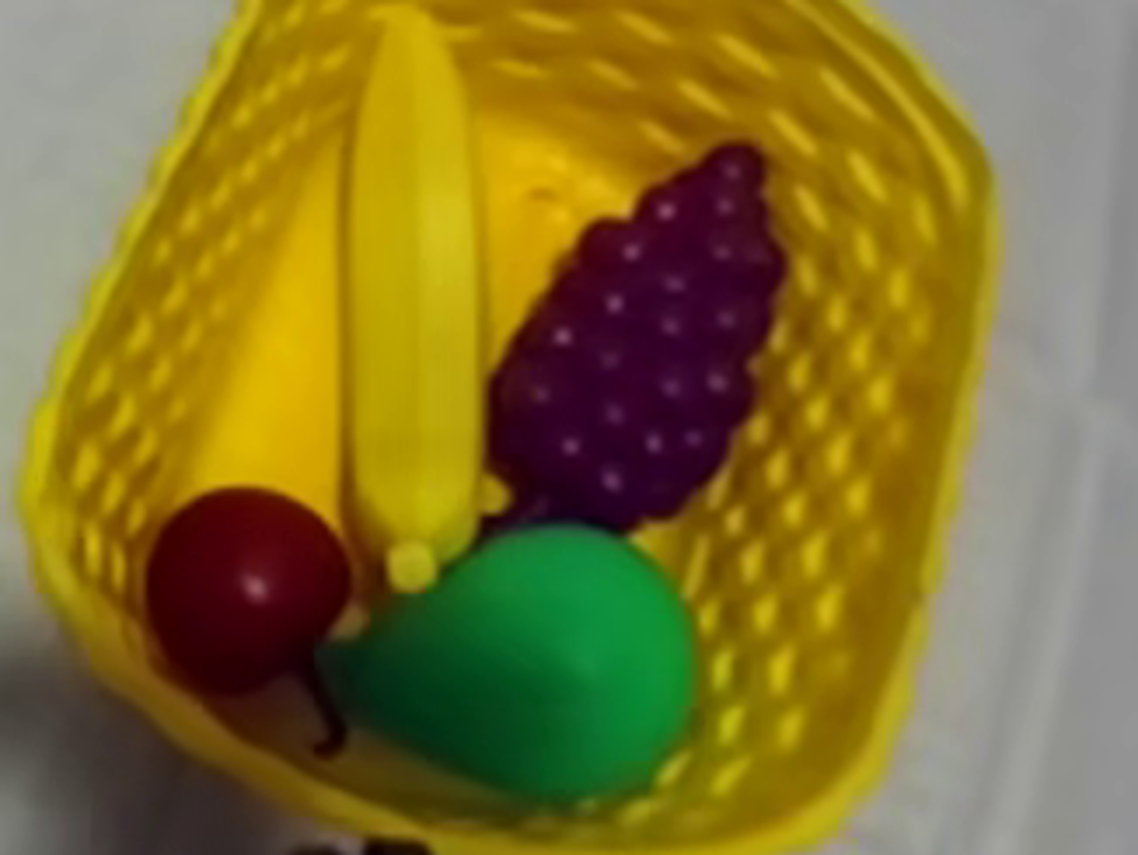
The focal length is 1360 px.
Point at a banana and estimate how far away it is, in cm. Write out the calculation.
Pixel: (410, 270)
Edges: (343, 300), (479, 300)
Span in pixels = 479 - 343 = 136 px
Physical span ≈ 3.4 cm
Distance = focal length × physical span / span in pixels = 1360 × 3.4 / 136 = 34.0 cm
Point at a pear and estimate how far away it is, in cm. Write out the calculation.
Pixel: (528, 664)
Edges: (456, 562), (600, 802)
Span in pixels = √((600 - 456)² + (802 - 562)²) = 280 px
Physical span ≈ 6.0 cm
Distance = focal length × physical span / span in pixels = 1360 × 6.0 / 280 = 29.1 cm
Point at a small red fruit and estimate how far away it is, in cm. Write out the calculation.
Pixel: (246, 588)
Edges: (155, 545), (319, 638)
Span in pixels = √((319 - 155)² + (638 - 545)²) = 189 px
Physical span ≈ 4.1 cm
Distance = focal length × physical span / span in pixels = 1360 × 4.1 / 189 = 29.5 cm
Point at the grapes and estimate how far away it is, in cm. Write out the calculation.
Pixel: (640, 336)
Edges: (544, 294), (756, 400)
Span in pixels = √((756 - 544)² + (400 - 294)²) = 237 px
Physical span ≈ 5.9 cm
Distance = focal length × physical span / span in pixels = 1360 × 5.9 / 237 = 33.9 cm
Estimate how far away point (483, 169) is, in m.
0.367
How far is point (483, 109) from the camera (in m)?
0.361
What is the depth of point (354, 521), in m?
0.325
